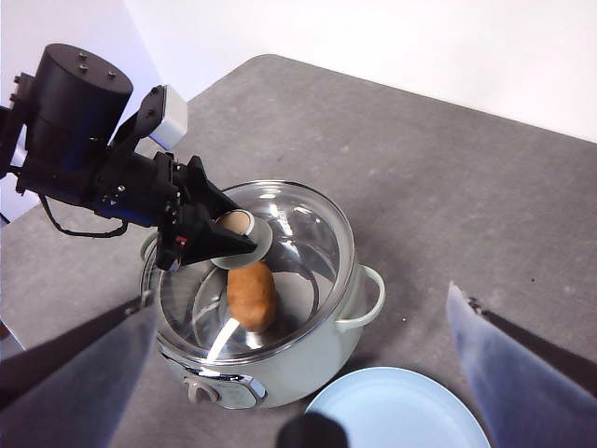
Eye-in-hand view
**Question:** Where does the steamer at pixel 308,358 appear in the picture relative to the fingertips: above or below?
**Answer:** Below

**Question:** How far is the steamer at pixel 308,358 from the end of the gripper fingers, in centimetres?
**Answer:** 30.6 cm

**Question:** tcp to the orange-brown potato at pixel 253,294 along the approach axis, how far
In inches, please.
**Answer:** 11.4 in

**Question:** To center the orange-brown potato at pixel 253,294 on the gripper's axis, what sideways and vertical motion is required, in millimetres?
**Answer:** 58 mm left, 170 mm down

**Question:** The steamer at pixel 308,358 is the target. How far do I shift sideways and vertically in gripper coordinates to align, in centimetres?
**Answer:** 0.3 cm right, 20.6 cm down

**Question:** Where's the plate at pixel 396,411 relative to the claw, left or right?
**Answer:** Right

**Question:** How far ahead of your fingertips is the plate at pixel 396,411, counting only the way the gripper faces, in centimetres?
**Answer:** 23.5 cm

